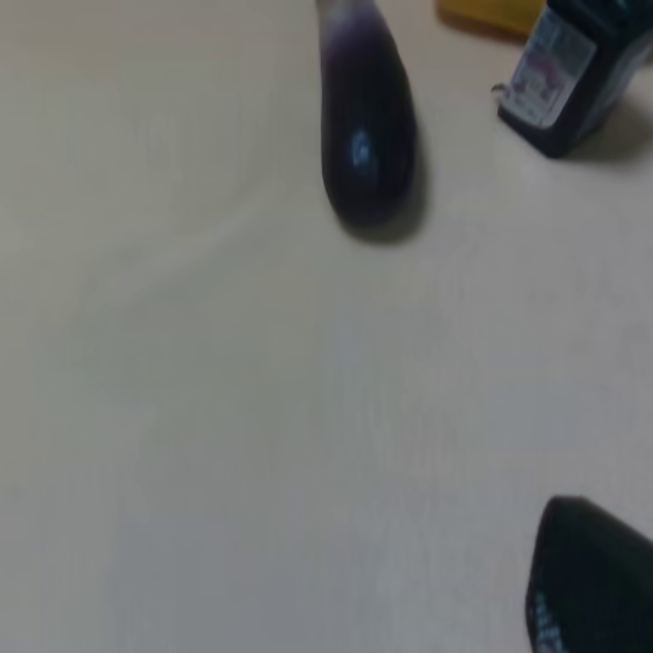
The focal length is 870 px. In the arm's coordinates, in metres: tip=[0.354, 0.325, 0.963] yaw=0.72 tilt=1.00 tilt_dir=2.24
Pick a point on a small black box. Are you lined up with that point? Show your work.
Small black box: at (580, 72)
Where the gripper would land if it went straight down: below the image
Gap right in the image ≈ 0.148 m
Gap up in the image ≈ 0.239 m
Image right, in the arm's axes = (cos(yaw), sin(yaw)) = (cos(0.72), sin(0.72)) = (0.752, 0.659)
Image up, in the arm's axes = (-sin(yaw), cos(yaw)) = (-0.659, 0.752)
Move = gap right × image right + gap up × image up = 0.148 × (0.752, 0.659) + 0.239 × (-0.659, 0.752) = (-0.046, 0.277) m
Target = tip + move = (0.354, 0.325) + (-0.046, 0.277) = (0.308, 0.602) m
Length of the move = √((-0.046)² + 0.277²) = 0.281 m
Lined up (within 0.02 m)? 0.281 ≥ 0.02, so no
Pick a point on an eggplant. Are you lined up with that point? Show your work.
Eggplant: at (367, 121)
Where the gripper would land if it went straight down: below the image
Gap right in the image ≈ 0.066 m
Gap up in the image ≈ 0.225 m
Image right, in the arm's axes = (cos(yaw), sin(yaw)) = (cos(0.72), sin(0.72)) = (0.752, 0.659)
Image up, in the arm's axes = (-sin(yaw), cos(yaw)) = (-0.659, 0.752)
Move = gap right × image right + gap up × image up = 0.066 × (0.752, 0.659) + 0.225 × (-0.659, 0.752) = (-0.099, 0.213) m
Target = tip + move = (0.354, 0.325) + (-0.099, 0.213) = (0.255, 0.538) m
Length of the move = √((-0.099)² + 0.213²) = 0.235 m
Lined up (within 0.02 m)? 0.235 ≥ 0.02, so no
